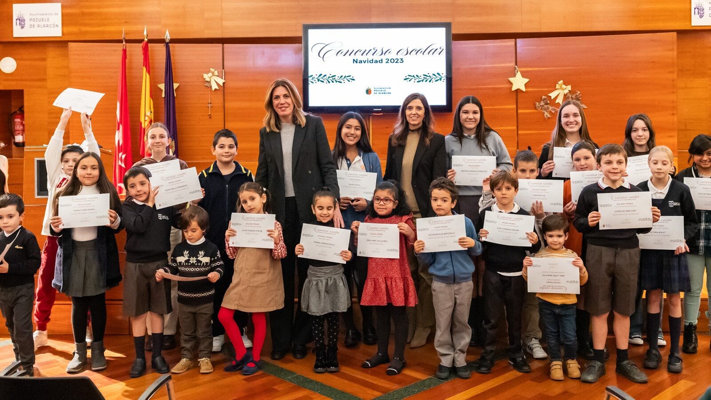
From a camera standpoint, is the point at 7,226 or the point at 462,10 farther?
the point at 462,10

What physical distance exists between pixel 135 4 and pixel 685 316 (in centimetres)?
644

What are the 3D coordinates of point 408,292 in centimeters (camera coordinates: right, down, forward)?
(33, 58, 308)

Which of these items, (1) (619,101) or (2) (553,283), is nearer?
(2) (553,283)

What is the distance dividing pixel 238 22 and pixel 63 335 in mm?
3943

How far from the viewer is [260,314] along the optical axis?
3.15m

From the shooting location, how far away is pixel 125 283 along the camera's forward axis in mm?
3096

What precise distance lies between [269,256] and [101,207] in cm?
107

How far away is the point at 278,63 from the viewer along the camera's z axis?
19.3 ft

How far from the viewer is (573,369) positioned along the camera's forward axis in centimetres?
294

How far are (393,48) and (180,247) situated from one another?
370 centimetres

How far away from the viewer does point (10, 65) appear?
6.20 metres

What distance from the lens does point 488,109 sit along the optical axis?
19.2 ft

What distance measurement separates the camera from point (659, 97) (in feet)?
18.7

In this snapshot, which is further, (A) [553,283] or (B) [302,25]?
(B) [302,25]

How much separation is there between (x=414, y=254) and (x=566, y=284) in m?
1.02

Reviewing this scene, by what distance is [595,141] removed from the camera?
5742mm

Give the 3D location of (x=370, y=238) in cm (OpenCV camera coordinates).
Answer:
(9, 24, 304)

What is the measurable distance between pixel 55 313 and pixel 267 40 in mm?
3822

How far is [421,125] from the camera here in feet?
11.4

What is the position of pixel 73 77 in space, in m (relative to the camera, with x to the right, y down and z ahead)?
(-3.39, -1.48, 5.88)
